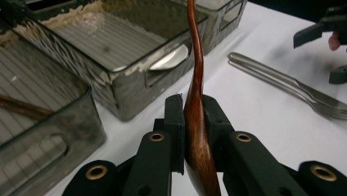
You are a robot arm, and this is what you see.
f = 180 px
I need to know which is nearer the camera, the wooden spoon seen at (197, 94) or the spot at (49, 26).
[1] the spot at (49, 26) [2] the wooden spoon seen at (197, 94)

2

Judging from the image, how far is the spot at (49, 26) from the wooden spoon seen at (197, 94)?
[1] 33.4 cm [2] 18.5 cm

1

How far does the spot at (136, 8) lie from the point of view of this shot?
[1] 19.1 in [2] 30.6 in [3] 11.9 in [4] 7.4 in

3

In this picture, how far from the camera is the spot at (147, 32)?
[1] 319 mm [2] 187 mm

1

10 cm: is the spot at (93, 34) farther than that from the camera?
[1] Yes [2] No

1

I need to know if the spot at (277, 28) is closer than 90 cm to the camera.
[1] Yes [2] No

1

